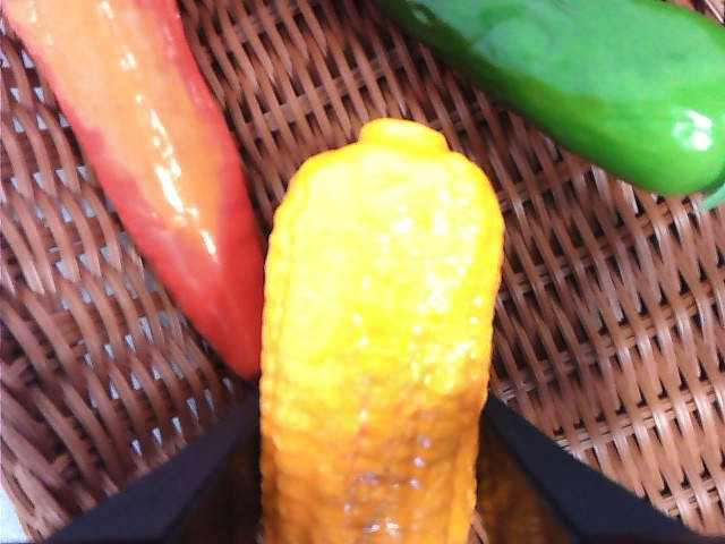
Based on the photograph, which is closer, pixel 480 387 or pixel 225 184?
pixel 480 387

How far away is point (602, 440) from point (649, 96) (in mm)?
86

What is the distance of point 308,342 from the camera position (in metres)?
0.09

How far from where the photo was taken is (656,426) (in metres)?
0.13

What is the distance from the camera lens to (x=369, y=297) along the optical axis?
8.7 cm

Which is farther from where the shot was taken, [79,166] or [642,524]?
[79,166]

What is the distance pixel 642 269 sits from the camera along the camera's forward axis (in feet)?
0.43

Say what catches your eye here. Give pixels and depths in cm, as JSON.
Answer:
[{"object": "yellow-orange ridged toy corn cob", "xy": [380, 341], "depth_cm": 8.8}, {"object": "orange-red tapered carrot", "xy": [160, 169], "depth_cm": 11.6}, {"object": "glossy green vegetable", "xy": [579, 78], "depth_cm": 10.3}]

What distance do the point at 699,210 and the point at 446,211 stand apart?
0.252 ft

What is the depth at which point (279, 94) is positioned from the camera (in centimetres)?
13.7

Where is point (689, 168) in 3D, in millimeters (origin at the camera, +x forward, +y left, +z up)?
(100, -62, 20)

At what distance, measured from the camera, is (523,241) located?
134 millimetres

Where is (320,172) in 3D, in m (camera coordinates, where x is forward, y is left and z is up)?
(0.091, 0.009, 0.018)

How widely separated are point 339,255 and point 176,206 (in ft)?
0.17

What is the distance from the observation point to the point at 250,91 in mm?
137

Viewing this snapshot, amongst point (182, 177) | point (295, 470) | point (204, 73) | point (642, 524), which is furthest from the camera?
point (204, 73)

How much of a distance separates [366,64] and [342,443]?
0.312ft

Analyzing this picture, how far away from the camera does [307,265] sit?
0.292 feet
